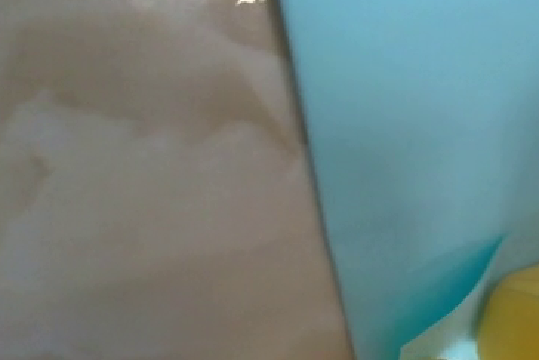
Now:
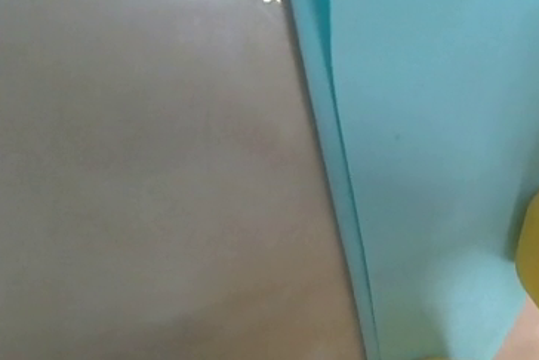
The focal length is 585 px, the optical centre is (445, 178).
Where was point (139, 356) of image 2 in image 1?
out of view
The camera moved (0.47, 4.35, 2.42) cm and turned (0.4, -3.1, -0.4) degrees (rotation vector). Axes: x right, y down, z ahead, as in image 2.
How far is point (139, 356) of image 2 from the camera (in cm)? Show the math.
Match in image 1: out of view, so can't triangulate
Depth by eye ~ 6.6 cm
